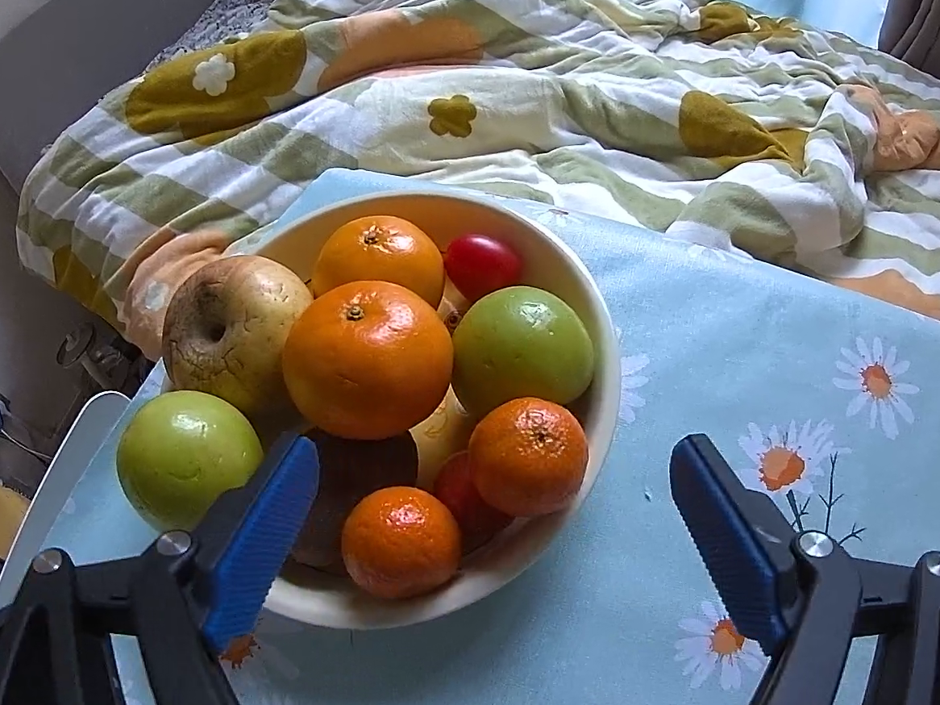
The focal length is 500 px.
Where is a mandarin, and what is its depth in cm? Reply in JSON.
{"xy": [369, 353], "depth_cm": 14.8}
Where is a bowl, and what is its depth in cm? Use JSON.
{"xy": [311, 597], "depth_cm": 14.0}
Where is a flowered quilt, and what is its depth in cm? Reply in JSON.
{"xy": [625, 94], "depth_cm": 59.0}
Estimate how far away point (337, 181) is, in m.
0.320
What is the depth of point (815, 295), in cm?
22.0
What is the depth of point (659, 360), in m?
0.212
